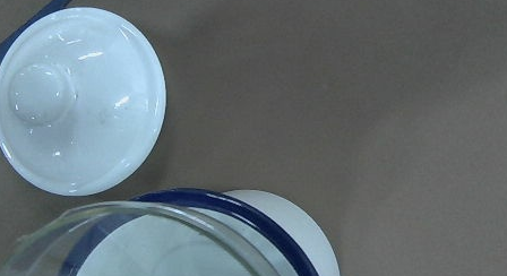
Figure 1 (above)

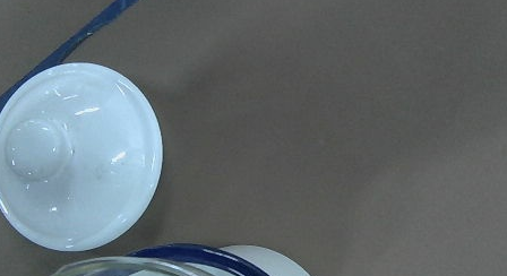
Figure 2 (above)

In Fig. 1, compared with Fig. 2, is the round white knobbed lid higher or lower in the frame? Higher.
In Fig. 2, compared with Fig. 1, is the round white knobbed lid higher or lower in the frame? Lower.
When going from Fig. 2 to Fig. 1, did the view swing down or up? Down.
